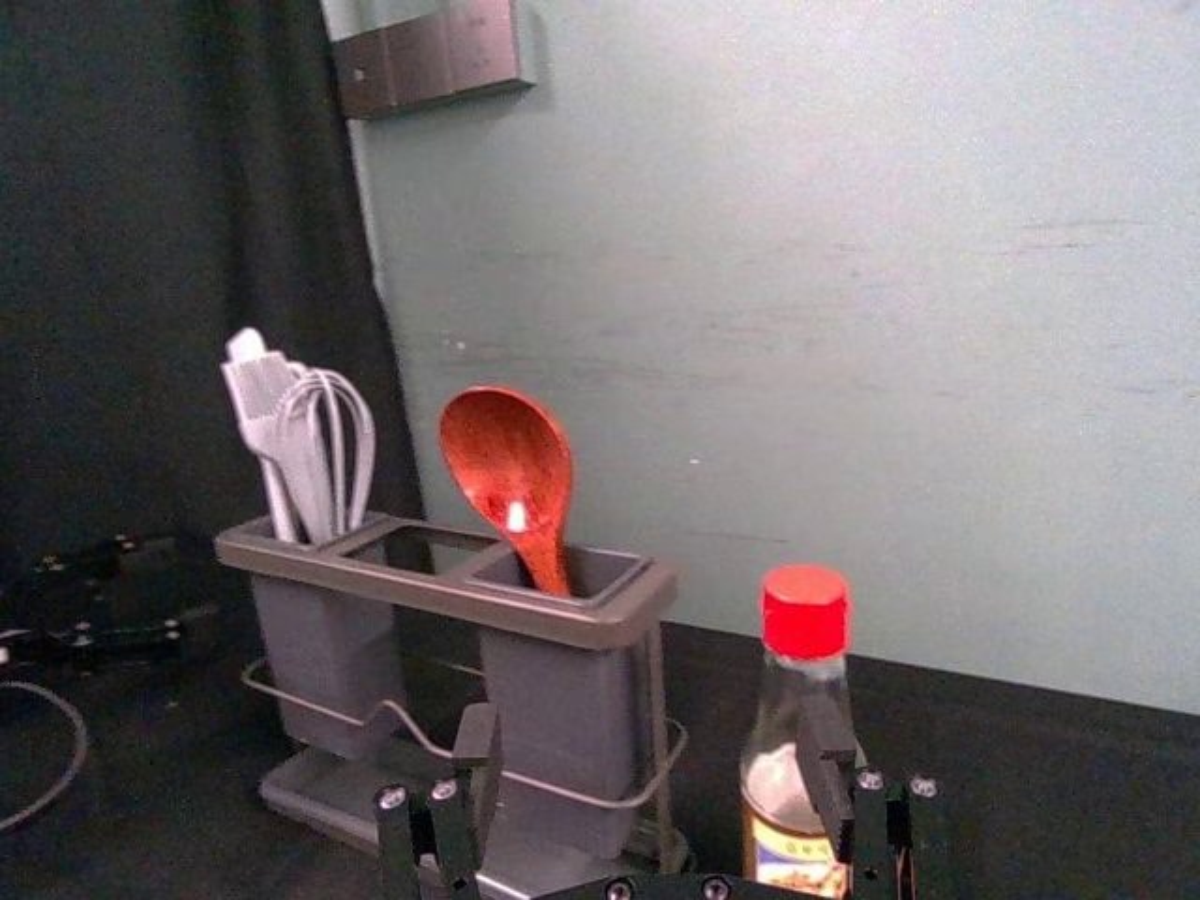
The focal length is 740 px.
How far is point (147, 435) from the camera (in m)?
0.856
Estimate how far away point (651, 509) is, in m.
0.918
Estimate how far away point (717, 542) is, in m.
0.889
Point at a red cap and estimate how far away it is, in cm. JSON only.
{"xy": [807, 599], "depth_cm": 24.8}
